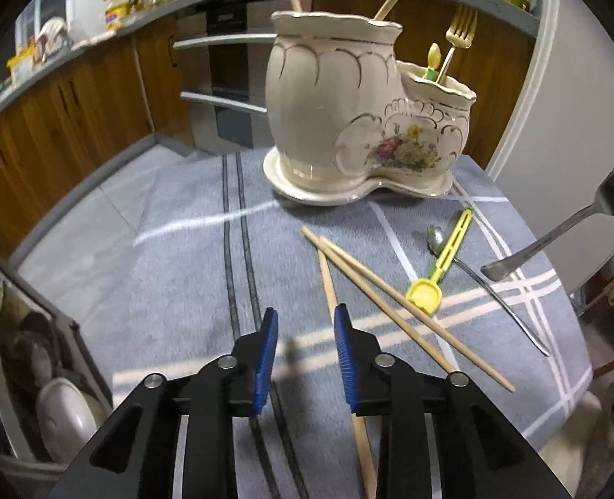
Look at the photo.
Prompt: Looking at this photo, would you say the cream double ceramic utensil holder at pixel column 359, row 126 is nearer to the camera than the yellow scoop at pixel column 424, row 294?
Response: Yes.

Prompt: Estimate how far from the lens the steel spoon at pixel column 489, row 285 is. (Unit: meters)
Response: Around 0.172 m.

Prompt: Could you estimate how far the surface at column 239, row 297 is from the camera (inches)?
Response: Around 6.2 in.

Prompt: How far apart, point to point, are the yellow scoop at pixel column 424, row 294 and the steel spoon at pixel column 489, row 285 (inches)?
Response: Around 2.9 in.

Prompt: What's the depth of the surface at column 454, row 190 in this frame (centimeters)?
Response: Around 24.6 cm.

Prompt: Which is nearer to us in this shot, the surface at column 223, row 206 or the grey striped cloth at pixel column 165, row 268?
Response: The grey striped cloth at pixel column 165, row 268.

